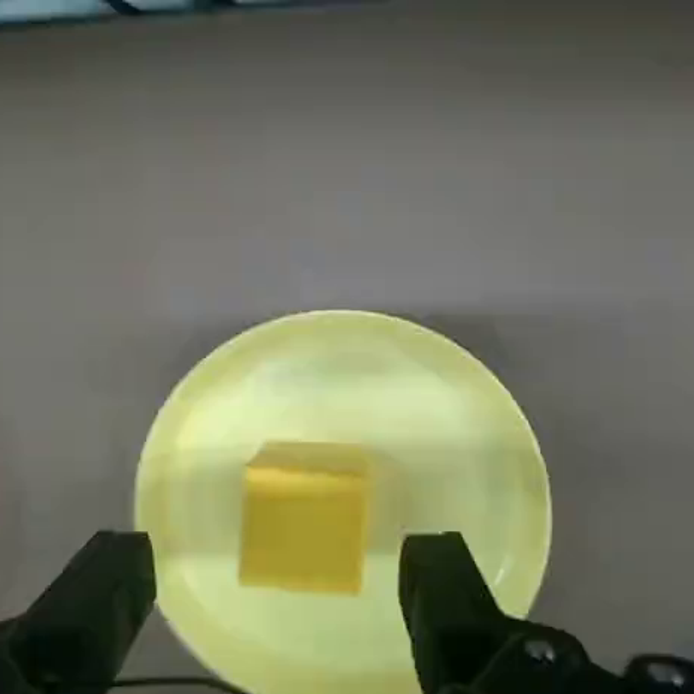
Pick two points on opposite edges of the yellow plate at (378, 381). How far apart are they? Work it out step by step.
True span ≈ 18.8 cm
Edges: (182, 639), (495, 376)
Span in pixels = √((495 - 182)² + (639 - 376)²) = 409 px
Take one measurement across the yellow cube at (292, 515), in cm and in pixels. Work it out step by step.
True span ≈ 4.8 cm
Edges: (244, 512), (366, 520)
Span in pixels = √((366 - 244)² + (520 - 512)²) = 122 px
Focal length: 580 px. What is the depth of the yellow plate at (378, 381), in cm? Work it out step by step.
Distance from the camera = focal length · true span / span in pixels = 580 · 18.8 / 409 = 26.7 cm
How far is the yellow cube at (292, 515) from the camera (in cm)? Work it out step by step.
Distance from the camera = focal length · true span / span in pixels = 580 · 4.8 / 122 = 22.8 cm
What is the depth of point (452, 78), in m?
0.263
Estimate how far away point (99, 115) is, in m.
0.274
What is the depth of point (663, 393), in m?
0.265
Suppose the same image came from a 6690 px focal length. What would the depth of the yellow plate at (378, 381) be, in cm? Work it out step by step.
Distance from the camera = focal length · true span / span in pixels = 6690 · 18.8 / 409 = 307.5 cm
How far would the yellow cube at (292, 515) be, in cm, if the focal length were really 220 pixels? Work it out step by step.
Distance from the camera = focal length · true span / span in pixels = 220 · 4.8 / 122 = 8.7 cm
